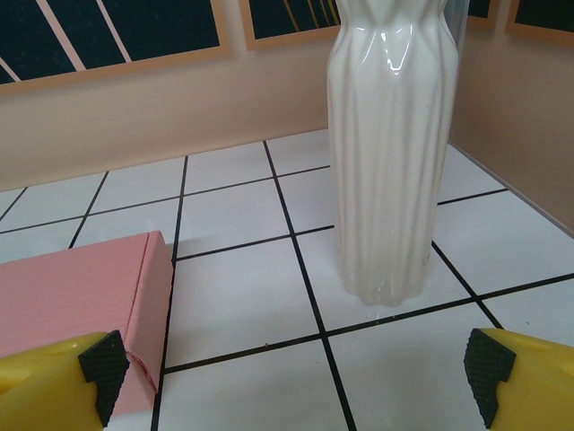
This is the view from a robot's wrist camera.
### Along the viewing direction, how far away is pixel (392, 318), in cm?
approx. 21.9 cm

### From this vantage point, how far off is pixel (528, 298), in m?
approx. 0.217 m

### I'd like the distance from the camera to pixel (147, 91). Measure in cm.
approx. 43.1 cm

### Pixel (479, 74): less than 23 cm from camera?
no

